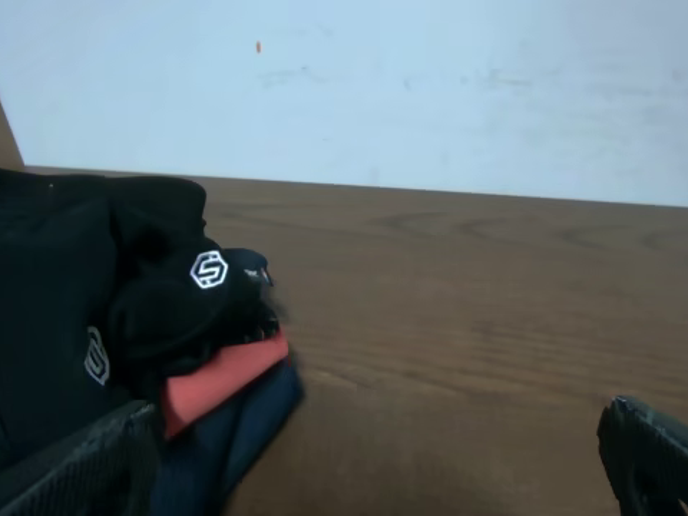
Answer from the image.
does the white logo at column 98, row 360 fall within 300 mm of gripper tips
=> yes
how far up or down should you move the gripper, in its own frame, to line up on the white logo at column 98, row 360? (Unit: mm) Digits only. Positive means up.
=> -35
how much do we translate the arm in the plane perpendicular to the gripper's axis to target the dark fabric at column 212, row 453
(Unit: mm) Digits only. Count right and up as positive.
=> (-82, -111)
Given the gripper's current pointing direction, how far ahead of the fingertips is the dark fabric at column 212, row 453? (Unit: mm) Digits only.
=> 89
